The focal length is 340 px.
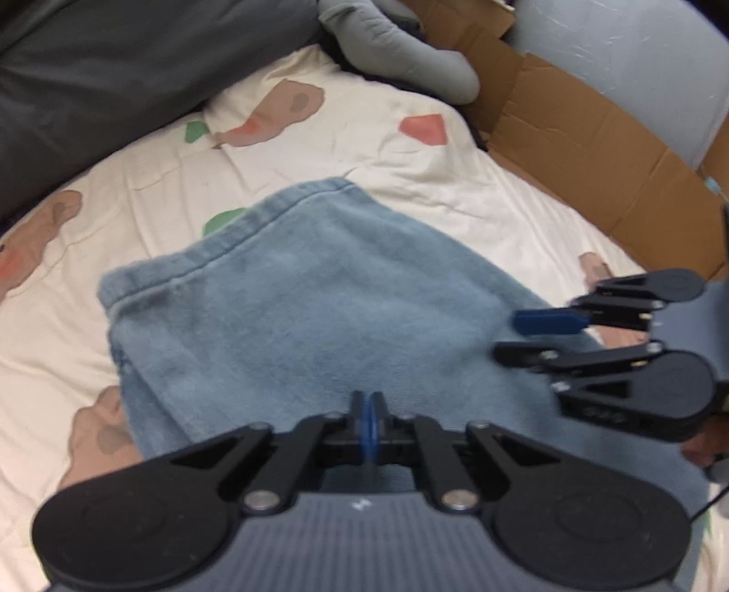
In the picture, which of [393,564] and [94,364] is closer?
[393,564]

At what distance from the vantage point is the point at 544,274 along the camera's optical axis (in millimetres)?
319

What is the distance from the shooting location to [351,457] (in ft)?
0.304

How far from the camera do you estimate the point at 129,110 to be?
0.260 metres

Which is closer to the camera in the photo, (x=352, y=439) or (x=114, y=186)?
(x=352, y=439)

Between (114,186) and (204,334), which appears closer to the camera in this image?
(204,334)

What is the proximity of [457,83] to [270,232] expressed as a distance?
41.7 centimetres

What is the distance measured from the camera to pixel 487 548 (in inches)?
1.69

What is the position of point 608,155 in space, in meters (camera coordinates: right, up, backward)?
(0.425, 0.280, -0.418)

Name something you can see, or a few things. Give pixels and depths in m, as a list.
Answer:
- light blue garment [318,310]: 0.174 m
- cardboard box [592,150]: 0.435 m
- grey plush toy [401,49]: 0.349 m
- cream patterned bedsheet [410,173]: 0.342 m

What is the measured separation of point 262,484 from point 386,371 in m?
0.113

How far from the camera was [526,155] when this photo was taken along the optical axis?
532mm

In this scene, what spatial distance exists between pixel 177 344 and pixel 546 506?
0.154 metres

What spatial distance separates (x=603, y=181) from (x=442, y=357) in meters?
0.534

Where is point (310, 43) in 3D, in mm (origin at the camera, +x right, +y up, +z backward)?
(-80, 403, -369)

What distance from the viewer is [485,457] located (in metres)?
0.077

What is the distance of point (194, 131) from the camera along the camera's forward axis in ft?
1.061

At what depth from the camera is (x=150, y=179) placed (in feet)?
0.883
